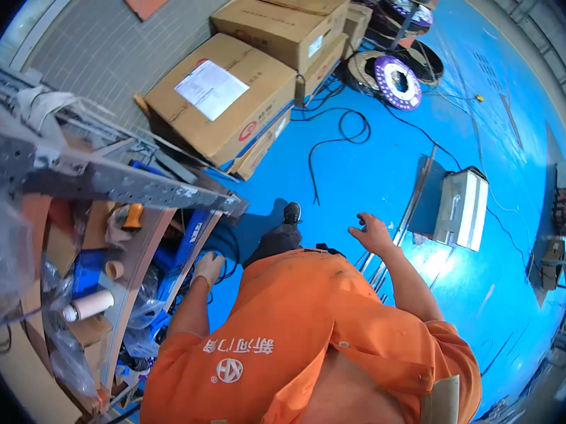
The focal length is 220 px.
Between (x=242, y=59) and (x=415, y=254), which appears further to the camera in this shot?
(x=415, y=254)

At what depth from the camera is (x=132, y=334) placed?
775mm

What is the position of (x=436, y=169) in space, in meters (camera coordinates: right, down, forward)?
(1.111, -0.304, 1.274)

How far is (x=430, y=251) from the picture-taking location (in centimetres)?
130.3

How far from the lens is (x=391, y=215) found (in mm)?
1293

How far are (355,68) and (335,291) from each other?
1.455m

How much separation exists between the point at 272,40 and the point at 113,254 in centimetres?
103.1

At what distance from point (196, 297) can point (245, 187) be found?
2.978ft

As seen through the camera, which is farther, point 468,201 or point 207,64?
point 468,201

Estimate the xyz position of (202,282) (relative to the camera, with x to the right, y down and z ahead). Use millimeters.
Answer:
(-214, 189, 533)

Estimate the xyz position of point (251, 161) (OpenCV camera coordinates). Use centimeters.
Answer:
(-17.0, -27.3, 114.9)

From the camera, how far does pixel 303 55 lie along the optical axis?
80.0cm

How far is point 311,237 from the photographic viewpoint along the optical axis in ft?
4.287

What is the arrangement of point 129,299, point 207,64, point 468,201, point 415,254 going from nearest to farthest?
point 129,299, point 207,64, point 468,201, point 415,254

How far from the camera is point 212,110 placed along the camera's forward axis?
76.6 centimetres

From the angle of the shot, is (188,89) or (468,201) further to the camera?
(468,201)

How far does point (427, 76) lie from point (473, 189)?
3.653ft

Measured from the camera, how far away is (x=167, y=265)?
866 mm

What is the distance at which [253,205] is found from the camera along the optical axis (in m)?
1.309

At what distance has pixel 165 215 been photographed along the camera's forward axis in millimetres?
586

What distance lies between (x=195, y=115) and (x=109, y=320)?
0.901 m

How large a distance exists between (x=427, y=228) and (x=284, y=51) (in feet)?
4.640

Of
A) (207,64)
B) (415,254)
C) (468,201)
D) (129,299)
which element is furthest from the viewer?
(415,254)
